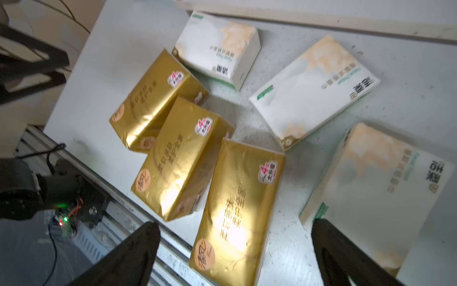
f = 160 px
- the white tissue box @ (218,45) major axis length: 0.140 m.
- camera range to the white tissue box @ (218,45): 0.267 m.
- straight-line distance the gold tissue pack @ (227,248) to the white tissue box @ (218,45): 0.278 m.
